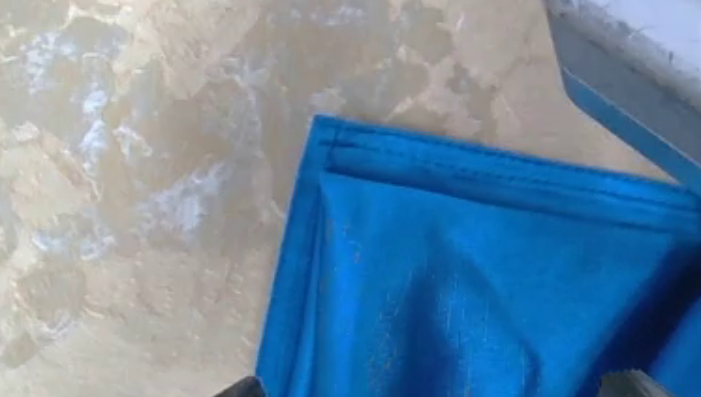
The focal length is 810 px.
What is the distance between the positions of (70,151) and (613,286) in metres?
0.16

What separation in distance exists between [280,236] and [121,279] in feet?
0.15

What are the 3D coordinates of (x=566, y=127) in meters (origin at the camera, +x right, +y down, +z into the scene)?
(0.064, -0.021, 0.235)

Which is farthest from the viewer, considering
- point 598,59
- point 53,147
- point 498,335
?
point 53,147

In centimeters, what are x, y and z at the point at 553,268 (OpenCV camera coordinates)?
(5.7, 1.9, 22.1)

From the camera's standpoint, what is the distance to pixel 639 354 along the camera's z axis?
0.22 m

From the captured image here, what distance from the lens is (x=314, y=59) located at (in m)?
0.24

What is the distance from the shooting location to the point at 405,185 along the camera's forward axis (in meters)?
0.22

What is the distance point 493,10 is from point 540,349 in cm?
10.0

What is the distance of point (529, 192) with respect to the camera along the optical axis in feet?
0.74

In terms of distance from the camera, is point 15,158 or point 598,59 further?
point 15,158

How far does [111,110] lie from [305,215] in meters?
0.06

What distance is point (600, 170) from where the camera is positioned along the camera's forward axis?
23.2 centimetres

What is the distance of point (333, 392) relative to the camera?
0.22 metres

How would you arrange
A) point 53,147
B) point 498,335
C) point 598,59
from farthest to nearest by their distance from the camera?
point 53,147, point 498,335, point 598,59

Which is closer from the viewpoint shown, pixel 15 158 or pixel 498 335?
pixel 498 335

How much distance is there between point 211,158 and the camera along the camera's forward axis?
23.9 centimetres

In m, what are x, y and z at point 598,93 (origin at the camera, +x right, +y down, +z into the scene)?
(0.028, -0.012, 0.090)

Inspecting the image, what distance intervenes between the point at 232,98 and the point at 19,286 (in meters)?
0.08

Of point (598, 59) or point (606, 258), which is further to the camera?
point (606, 258)

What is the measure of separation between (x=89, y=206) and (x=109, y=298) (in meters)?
0.03

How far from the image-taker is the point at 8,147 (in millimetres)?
242

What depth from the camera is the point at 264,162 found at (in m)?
0.24
